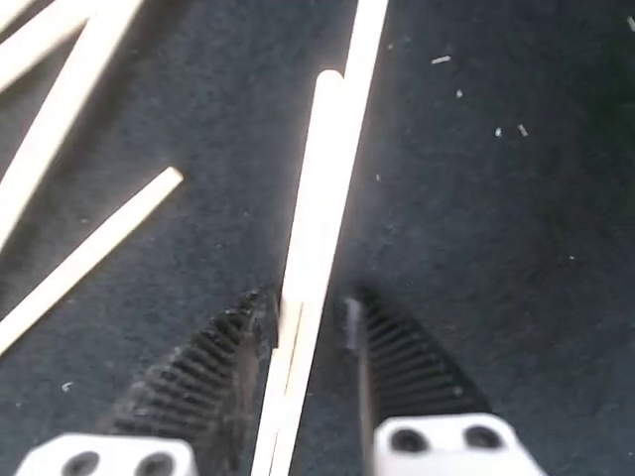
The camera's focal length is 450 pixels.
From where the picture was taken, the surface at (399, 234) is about 5 inches away.
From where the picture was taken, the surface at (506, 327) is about 5 inches away.
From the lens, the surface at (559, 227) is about 5 inches away.
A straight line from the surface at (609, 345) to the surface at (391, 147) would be 4 inches long.
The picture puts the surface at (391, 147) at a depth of 4 inches.
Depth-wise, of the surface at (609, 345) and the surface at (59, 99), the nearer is the surface at (59, 99).
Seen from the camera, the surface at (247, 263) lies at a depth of 5 inches.
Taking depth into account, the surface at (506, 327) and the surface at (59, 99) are 5 inches apart.
